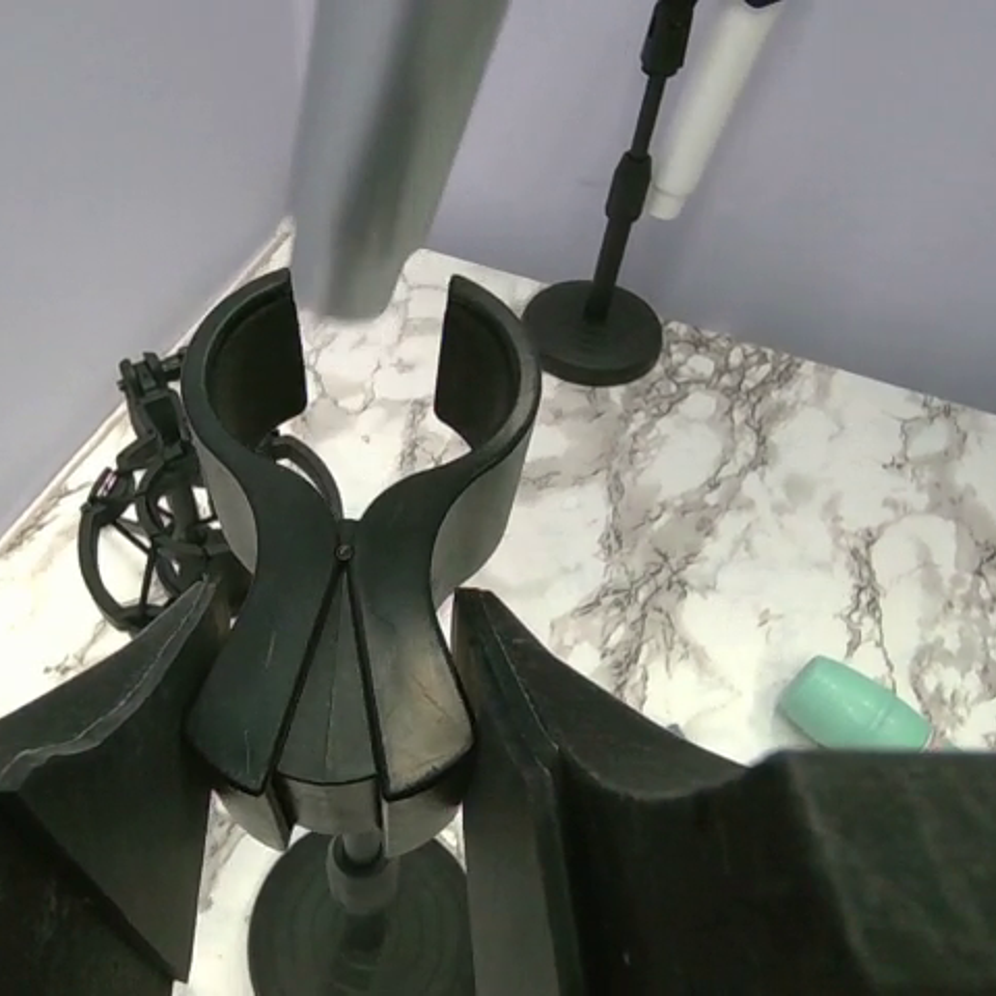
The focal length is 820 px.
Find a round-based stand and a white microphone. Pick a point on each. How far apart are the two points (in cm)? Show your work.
Round-based stand: at (409, 949), depth ≈ 36.5 cm
White microphone: at (708, 94), depth ≈ 48.3 cm
Gap in the image plane ≈ 48.4 cm
Depth gap = 48.3 - 36.5 = 11.8 cm
Distance = √(gap in the image plane² + depth gap²) = √(48.4² + 11.8²) = 49.8 cm
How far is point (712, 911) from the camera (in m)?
0.040
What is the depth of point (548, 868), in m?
0.062
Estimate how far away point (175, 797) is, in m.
0.100
